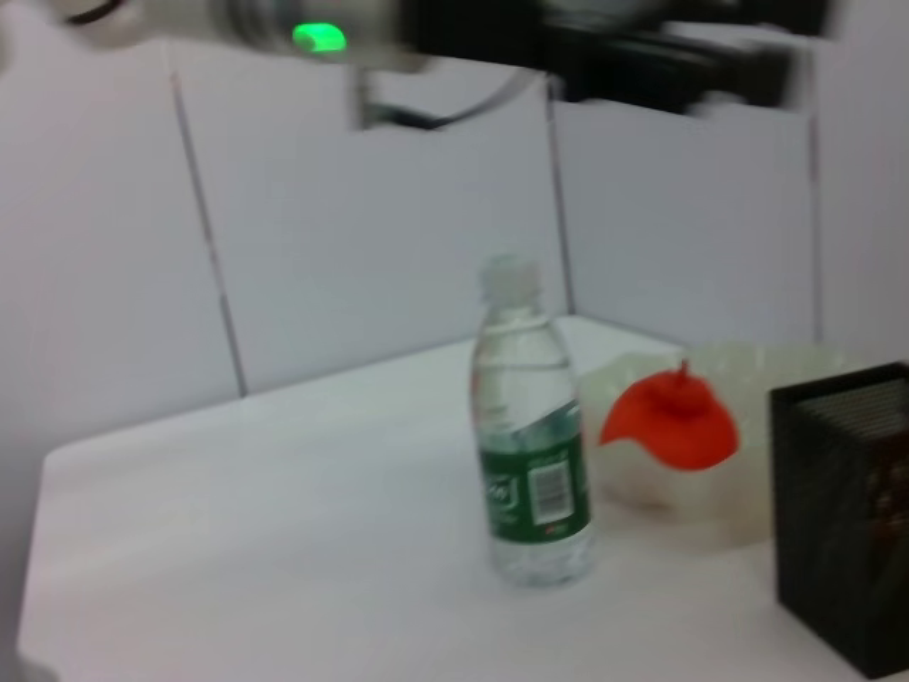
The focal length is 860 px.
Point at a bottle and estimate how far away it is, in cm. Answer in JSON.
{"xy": [526, 405], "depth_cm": 44.6}
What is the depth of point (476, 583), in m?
0.487
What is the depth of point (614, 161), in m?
0.909
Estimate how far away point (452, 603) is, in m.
0.471
